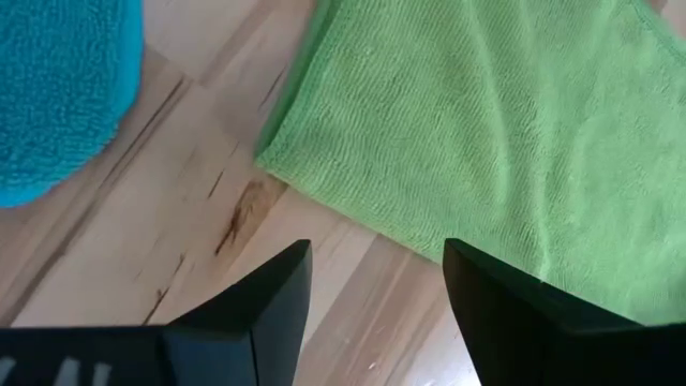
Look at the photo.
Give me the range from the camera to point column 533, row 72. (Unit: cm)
18.3 cm
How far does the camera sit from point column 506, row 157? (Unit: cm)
17.8 cm
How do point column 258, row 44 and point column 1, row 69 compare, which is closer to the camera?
point column 1, row 69
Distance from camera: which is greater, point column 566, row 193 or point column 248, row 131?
point column 566, row 193
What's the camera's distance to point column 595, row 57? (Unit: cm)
20.2 cm
